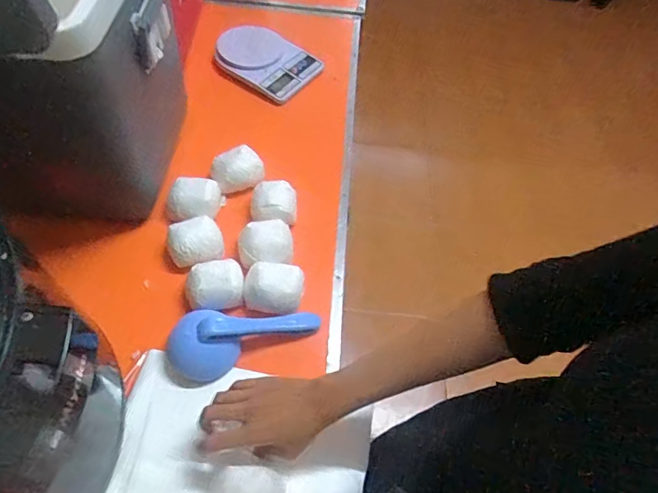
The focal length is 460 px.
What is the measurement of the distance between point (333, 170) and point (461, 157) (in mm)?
1011

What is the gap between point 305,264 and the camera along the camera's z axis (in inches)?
51.75

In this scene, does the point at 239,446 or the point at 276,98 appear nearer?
the point at 239,446

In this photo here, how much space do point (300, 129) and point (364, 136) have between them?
1.111 m

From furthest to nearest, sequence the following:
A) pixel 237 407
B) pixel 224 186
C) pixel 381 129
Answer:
pixel 381 129
pixel 224 186
pixel 237 407

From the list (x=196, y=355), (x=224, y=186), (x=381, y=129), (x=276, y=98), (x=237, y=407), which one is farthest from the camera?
(x=381, y=129)

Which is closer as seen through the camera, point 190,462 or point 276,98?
point 190,462

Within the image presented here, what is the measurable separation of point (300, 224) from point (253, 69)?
1.536ft

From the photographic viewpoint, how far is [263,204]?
754 millimetres

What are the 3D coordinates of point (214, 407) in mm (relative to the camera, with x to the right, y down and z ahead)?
(-132, 186, 528)

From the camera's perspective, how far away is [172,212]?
732 mm

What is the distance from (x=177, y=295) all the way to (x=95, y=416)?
0.221 meters

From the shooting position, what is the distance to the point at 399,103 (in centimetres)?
198.5

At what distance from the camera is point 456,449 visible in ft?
1.673

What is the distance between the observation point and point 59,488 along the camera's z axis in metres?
0.481

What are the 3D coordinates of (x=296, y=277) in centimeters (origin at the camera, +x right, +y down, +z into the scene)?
(-4.7, 4.5, 66.8)

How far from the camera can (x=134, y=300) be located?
2.205 feet

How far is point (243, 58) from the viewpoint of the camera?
0.962m

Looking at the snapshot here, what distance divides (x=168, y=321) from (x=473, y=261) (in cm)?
143.0

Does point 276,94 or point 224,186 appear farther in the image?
point 276,94

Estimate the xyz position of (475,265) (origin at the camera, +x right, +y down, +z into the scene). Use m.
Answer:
(0.580, 0.073, 1.860)

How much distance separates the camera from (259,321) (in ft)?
2.028

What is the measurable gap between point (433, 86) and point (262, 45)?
1.041m
